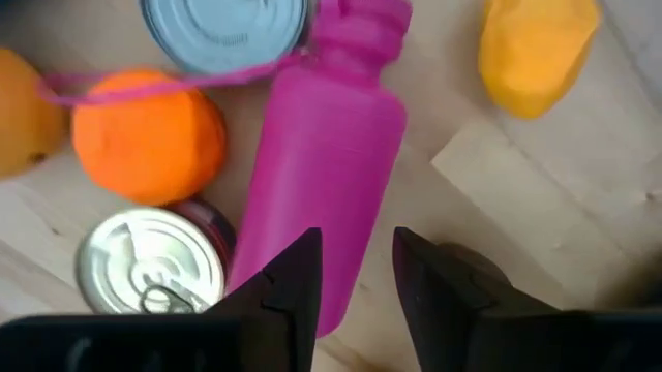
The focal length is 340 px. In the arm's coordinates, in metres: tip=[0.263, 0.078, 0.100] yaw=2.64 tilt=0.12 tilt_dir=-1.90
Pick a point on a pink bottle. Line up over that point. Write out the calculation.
Pink bottle: at (331, 145)
Going straight down, the gripper lands at: (353, 197)
Offset right in the image ≈ -0.011 m
Offset up in the image ≈ 0.025 m
Image right, in the arm's axes = (cos(yaw), sin(yaw)) = (cos(2.64), sin(2.64)) = (-0.877, 0.481)
Image up, in the arm's axes = (-sin(yaw), cos(yaw)) = (-0.481, -0.877)
Move = offset right · image right + offset up · image up = -0.011 · (-0.877, 0.481) + 0.025 · (-0.481, -0.877) = (-0.002, -0.027) m
New position = tip + move = (0.263, 0.078) + (-0.002, -0.027) = (0.261, 0.051) m
Length of the move = √((-0.002)² + (-0.027)²) = 0.027 m
Lined up before moving (within 0.02 m)? 0.027 ≥ 0.02, so no
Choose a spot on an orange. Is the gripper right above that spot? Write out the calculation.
Orange: at (150, 134)
Going straight down, the gripper lands at: (353, 197)
Offset right in the image ≈ -0.099 m
Offset up in the image ≈ 0.028 m
Image right, in the arm's axes = (cos(yaw), sin(yaw)) = (cos(2.64), sin(2.64)) = (-0.877, 0.481)
Image up, in the arm's axes = (-sin(yaw), cos(yaw)) = (-0.481, -0.877)
Move = offset right · image right + offset up · image up = -0.099 · (-0.877, 0.481) + 0.028 · (-0.481, -0.877) = (0.073, -0.072) m
New position = tip + move = (0.263, 0.078) + (0.073, -0.072) = (0.336, 0.006) m
Length of the move = √(0.073² + (-0.072)²) = 0.103 m
Lined up (within 0.02 m)? 0.103 ≥ 0.02, so no
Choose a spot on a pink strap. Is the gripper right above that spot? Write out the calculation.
Pink strap: at (103, 84)
Going straight down, the gripper lands at: (353, 197)
Offset right in the image ≈ -0.121 m
Offset up in the image ≈ 0.052 m
Image right, in the arm's axes = (cos(yaw), sin(yaw)) = (cos(2.64), sin(2.64)) = (-0.877, 0.481)
Image up, in the arm's axes = (-sin(yaw), cos(yaw)) = (-0.481, -0.877)
Move = offset right · image right + offset up · image up = -0.121 · (-0.877, 0.481) + 0.052 · (-0.481, -0.877) = (0.081, -0.104) m
New position = tip + move = (0.263, 0.078) + (0.081, -0.104) = (0.344, -0.026) m
Length of the move = √(0.081² + (-0.104)²) = 0.132 m
Lined up (within 0.02 m)? 0.132 ≥ 0.02, so no
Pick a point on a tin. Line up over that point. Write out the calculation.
Tin: at (150, 262)
Going straight down, the gripper lands at: (353, 197)
Offset right in the image ≈ -0.115 m
Offset up in the image ≈ -0.047 m
Image right, in the arm's axes = (cos(yaw), sin(yaw)) = (cos(2.64), sin(2.64)) = (-0.877, 0.481)
Image up, in the arm's axes = (-sin(yaw), cos(yaw)) = (-0.481, -0.877)
Move = offset right · image right + offset up · image up = -0.115 · (-0.877, 0.481) + (-0.047) · (-0.481, -0.877) = (0.123, -0.014) m
New position = tip + move = (0.263, 0.078) + (0.123, -0.014) = (0.386, 0.064) m
Length of the move = √(0.123² + (-0.014)²) = 0.124 m
Lined up before moving (within 0.02 m)? 0.124 ≥ 0.02, so no
